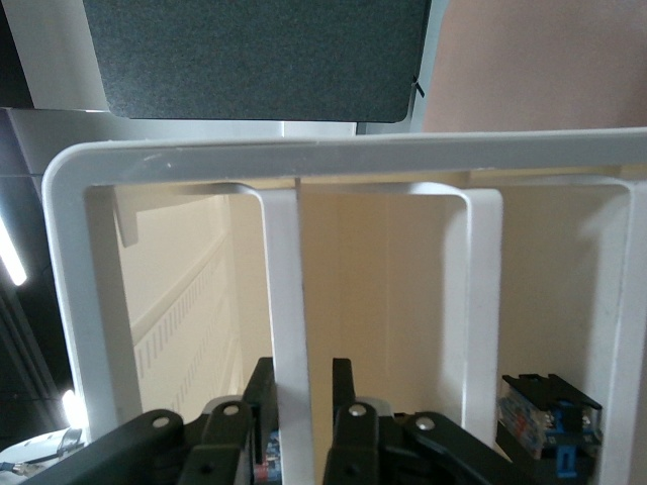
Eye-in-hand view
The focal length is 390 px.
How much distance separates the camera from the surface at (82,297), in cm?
12.2 cm
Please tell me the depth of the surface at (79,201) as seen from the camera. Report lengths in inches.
4.6 in
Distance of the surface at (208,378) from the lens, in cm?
29.7 cm
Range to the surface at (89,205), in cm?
11.8 cm
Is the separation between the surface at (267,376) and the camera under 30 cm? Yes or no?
yes
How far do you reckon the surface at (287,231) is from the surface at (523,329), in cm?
15.4 cm
